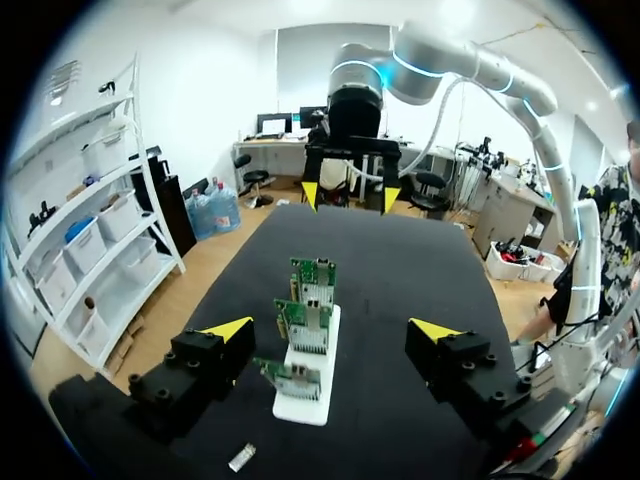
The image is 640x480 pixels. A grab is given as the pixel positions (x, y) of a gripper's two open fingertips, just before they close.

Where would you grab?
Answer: [[250, 369], [327, 379]]

